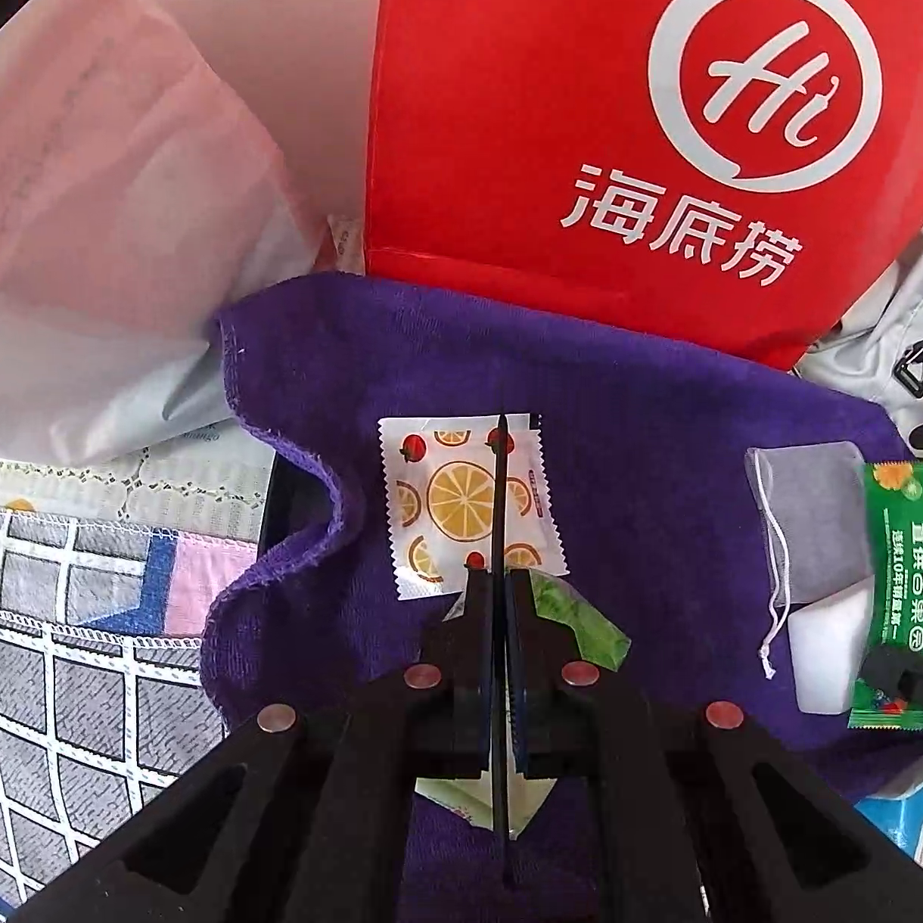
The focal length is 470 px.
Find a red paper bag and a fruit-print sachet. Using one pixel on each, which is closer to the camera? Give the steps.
Red paper bag: pixel (685, 139), depth ≈ 10.7 cm
Fruit-print sachet: pixel (436, 460), depth ≈ 16.6 cm
Compare the depths: 10.7 < 16.6
Answer: red paper bag
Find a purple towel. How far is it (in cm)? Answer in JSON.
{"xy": [651, 426], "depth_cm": 19.8}
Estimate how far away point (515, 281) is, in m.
0.17
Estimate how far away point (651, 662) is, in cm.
15.7
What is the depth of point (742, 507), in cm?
19.2
